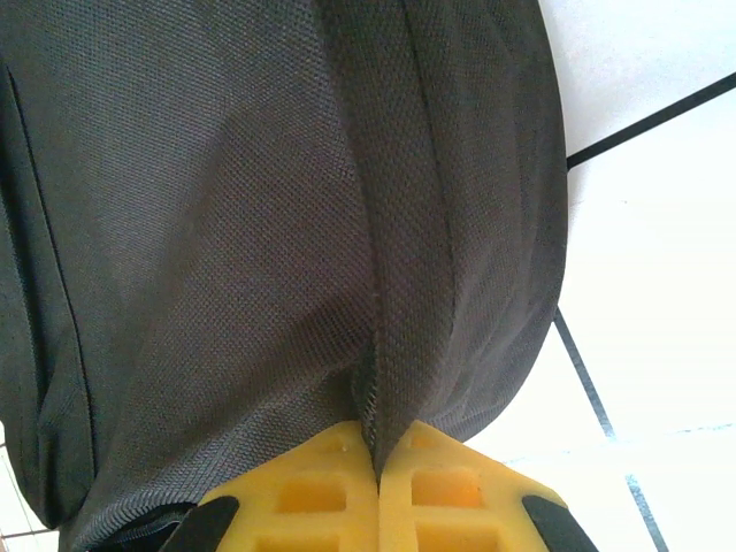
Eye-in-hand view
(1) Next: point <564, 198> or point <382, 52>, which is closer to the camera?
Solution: Point <382, 52>.
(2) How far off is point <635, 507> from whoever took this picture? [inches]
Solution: 6.5 inches.
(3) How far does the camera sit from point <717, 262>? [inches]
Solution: 5.4 inches.
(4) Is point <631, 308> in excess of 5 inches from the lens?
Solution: Yes.
